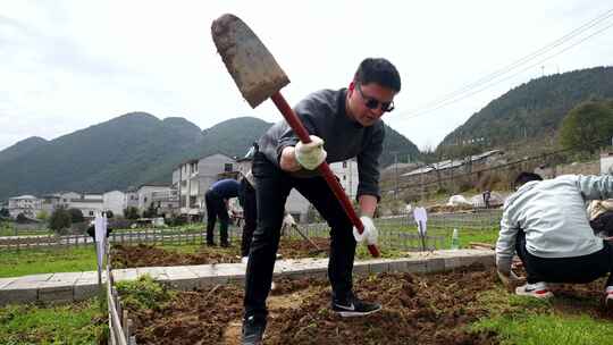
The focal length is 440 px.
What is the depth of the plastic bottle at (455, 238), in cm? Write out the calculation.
Edges: (454, 228), (454, 249)
Actual size ≈ 35.6 cm
Apparent size = 249 - 228 = 21 px
Distance = focal length × actual size / apparent size = 440 × 35.6 / 21 = 745.9 cm
